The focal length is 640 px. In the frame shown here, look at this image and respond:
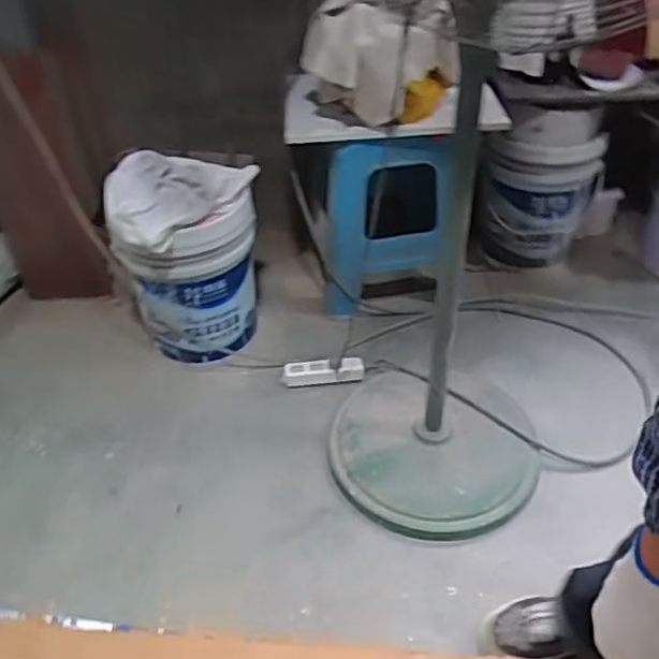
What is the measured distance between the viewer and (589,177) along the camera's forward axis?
1.425 m

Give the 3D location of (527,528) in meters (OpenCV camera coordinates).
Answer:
(0.352, 0.354, 1.144)

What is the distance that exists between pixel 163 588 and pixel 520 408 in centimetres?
76.5

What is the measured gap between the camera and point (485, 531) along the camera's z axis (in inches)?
44.86

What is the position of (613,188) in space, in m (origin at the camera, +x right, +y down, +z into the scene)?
(0.710, -0.353, 1.610)

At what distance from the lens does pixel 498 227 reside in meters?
1.474

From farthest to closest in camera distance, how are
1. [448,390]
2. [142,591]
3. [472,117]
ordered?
[448,390]
[472,117]
[142,591]

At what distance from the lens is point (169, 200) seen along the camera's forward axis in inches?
44.81

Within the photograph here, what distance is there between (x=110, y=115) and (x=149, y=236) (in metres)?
0.474

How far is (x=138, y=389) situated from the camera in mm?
1402

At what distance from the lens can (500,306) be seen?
1525mm

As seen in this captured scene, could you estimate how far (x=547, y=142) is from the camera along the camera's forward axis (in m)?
1.325

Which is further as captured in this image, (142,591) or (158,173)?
(158,173)

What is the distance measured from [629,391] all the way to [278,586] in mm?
816

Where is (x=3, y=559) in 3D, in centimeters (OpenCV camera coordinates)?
(-55.9, 39.5, 110.5)

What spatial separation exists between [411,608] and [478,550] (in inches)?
6.19

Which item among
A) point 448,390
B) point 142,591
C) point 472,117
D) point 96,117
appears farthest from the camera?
point 96,117

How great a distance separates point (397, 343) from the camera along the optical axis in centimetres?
148.1

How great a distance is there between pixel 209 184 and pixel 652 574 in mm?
962

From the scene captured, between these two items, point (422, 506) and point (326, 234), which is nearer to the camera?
point (422, 506)

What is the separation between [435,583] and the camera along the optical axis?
1.079 meters

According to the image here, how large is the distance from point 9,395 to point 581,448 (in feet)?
3.897

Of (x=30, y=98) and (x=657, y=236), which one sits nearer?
(x=30, y=98)
